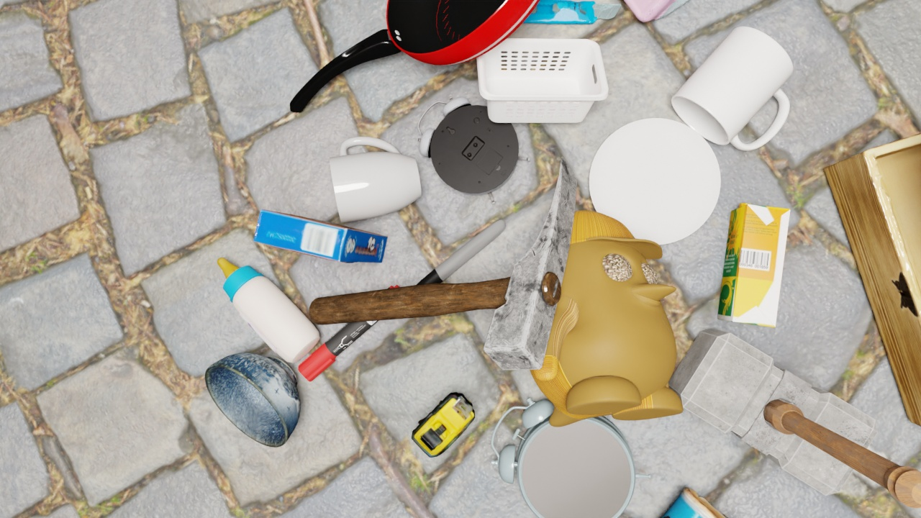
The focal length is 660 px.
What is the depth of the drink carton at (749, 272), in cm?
66.4
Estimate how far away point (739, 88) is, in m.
0.634
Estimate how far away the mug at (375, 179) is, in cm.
72.2
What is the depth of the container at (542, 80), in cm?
68.4
